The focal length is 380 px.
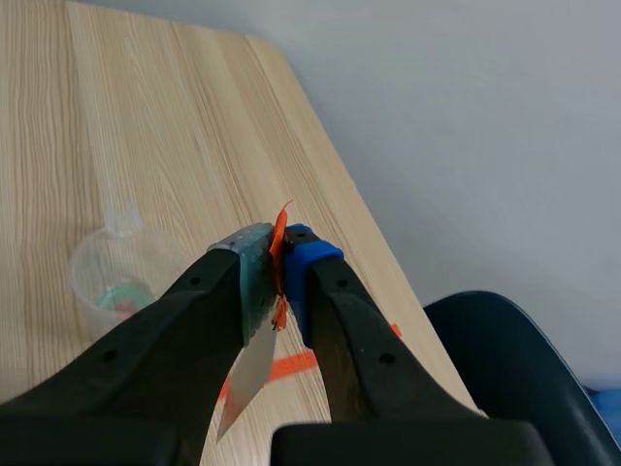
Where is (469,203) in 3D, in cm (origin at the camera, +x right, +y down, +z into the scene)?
(41.8, -7.6, 103.9)

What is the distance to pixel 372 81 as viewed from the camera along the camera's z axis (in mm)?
842

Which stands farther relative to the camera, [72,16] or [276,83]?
[276,83]

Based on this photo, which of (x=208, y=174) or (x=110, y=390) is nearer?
(x=110, y=390)

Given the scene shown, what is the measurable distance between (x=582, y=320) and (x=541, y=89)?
961mm

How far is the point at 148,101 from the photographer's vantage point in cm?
56.7

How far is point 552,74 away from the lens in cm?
75.8

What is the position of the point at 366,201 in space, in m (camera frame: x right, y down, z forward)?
(0.144, -0.086, 1.106)

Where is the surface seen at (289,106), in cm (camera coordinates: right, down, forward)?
(-5.1, -23.5, 71.7)

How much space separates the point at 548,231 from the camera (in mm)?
1059

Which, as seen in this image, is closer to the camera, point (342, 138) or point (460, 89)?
point (460, 89)

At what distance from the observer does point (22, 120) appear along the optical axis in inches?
18.00

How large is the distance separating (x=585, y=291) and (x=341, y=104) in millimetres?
1010

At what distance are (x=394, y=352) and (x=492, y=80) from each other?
2.873 ft

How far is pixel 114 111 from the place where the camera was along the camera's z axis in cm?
52.9

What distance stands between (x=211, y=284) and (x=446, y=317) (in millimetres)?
559

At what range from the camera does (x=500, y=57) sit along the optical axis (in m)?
0.757

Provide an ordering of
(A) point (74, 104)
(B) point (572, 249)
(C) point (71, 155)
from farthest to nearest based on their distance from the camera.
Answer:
(B) point (572, 249) > (A) point (74, 104) > (C) point (71, 155)

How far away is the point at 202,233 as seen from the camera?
48.0 centimetres

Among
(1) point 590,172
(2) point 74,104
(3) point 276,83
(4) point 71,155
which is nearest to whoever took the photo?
(4) point 71,155

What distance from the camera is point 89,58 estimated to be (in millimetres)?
564

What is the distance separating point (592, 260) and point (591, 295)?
0.628 ft

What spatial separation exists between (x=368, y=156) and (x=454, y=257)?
469 millimetres
